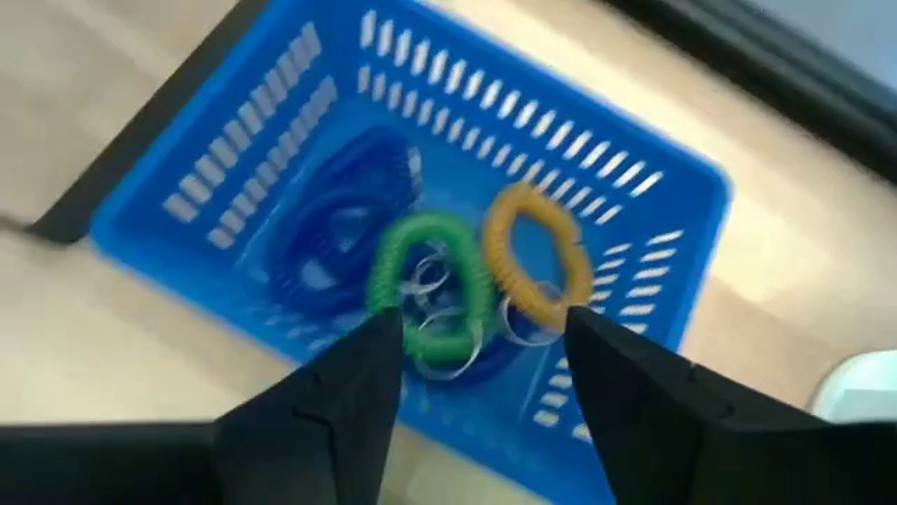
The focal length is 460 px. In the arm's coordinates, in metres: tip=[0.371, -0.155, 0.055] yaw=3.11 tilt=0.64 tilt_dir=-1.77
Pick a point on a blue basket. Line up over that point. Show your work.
Blue basket: pixel (210, 183)
Going straight down, the gripper lands at: (461, 341)
Offset right in the image ≈ -0.080 m
Offset up in the image ≈ 0.045 m
Image right, in the arm's axes = (cos(yaw), sin(yaw)) = (cos(3.11), sin(3.11)) = (-1.000, 0.032)
Image up, in the arm's axes = (-sin(yaw), cos(yaw)) = (-0.032, -1.000)
Move = offset right × image right + offset up × image up = -0.080 × (-1.000, 0.032) + 0.045 × (-0.032, -1.000) = (0.079, -0.048) m
Target = tip + move = (0.371, -0.155) + (0.079, -0.048) = (0.450, -0.203) m
Length of the move = √(0.079² + (-0.048)²) = 0.092 m
Lined up before the move (within 0.02 m)? 0.092 ≥ 0.02, so no
